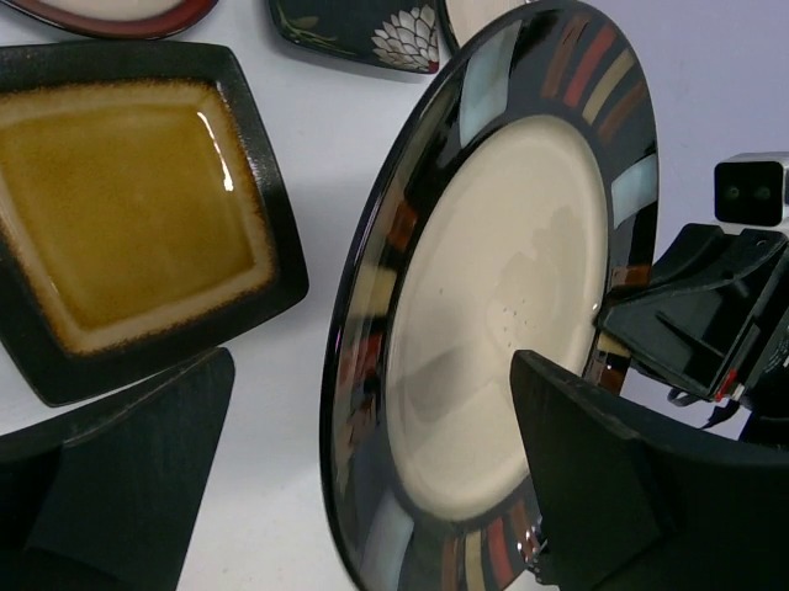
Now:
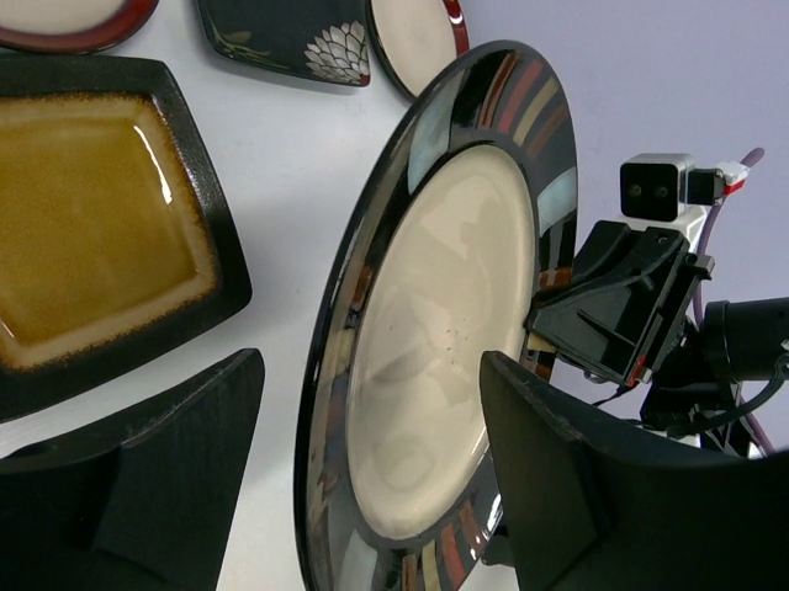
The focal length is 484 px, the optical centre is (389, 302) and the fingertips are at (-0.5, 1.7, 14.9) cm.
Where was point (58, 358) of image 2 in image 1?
[116, 345]
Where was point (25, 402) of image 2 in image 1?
[84, 386]
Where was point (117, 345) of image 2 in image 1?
[173, 334]
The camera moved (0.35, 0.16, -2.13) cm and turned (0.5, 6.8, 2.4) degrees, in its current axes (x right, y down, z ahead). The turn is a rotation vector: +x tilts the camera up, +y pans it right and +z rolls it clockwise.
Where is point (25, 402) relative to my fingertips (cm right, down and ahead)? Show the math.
In image 1: (84, 386)
Lens distortion: small, but there's too little parallax to triangulate reliably
Depth by eye: about 28.0 cm
Right of the camera: about -21.4 cm
Down from the camera: about 5.8 cm
Offset = (right, down, depth) - fingertips = (-21.4, 5.8, 28.0) - (-0.5, 1.7, 14.9) = (-20.9, 4.1, 13.1) cm
Is that point where the fingertips would close? no
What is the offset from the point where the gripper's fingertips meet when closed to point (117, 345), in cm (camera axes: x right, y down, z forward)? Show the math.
In image 1: (173, 334)
Lens distortion: small, but there's too little parallax to triangulate reliably
Depth by eye: about 32.1 cm
Right of the camera: about -18.2 cm
Down from the camera: about 2.9 cm
Offset = (right, down, depth) - fingertips = (-18.2, 2.9, 32.1) - (-0.5, 1.7, 14.9) = (-17.7, 1.2, 17.2) cm
Is that point where the fingertips would close? no
